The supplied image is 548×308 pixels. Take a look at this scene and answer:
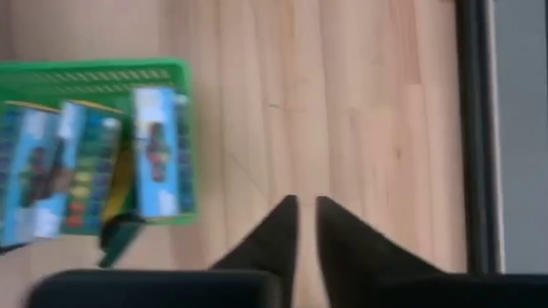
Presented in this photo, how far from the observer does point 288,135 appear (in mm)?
282

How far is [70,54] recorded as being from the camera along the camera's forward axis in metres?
0.263

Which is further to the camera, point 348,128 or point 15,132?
point 348,128

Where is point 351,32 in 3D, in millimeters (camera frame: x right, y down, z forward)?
(72, -112, 287)

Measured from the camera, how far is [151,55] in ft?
0.885

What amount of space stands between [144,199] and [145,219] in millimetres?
12

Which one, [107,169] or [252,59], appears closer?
[107,169]

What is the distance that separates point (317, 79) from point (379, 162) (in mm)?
96

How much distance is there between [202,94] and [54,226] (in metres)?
0.151

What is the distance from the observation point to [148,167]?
0.171 meters

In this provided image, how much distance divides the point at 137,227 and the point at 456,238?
0.931 feet

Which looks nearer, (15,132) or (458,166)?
(15,132)

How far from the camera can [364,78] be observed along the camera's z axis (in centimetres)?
28.8

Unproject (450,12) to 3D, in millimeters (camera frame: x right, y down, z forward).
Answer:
(170, -137, 296)

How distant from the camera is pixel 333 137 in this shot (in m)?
0.286

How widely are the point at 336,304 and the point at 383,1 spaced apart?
0.949 feet

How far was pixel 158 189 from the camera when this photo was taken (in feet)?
0.563

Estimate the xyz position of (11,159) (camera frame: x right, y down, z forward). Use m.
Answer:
(-0.137, 0.003, 0.167)

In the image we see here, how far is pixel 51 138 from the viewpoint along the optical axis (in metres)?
0.165

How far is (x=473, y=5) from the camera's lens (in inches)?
11.08

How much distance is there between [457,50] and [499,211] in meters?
0.158
